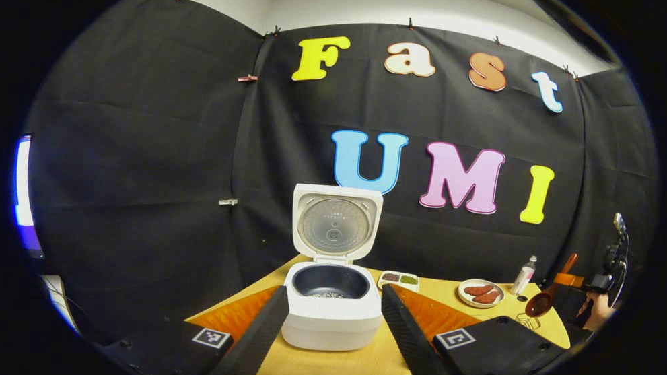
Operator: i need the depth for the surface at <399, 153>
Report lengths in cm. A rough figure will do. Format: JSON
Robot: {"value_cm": 85}
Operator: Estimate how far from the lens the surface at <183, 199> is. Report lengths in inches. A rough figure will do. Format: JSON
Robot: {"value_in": 30}
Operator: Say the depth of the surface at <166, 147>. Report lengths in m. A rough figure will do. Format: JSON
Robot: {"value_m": 0.65}
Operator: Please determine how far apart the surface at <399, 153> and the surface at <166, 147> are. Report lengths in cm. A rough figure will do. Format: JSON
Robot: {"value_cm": 95}
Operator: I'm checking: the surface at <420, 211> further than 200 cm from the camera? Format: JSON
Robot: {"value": false}
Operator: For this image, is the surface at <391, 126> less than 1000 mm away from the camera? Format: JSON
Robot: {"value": true}
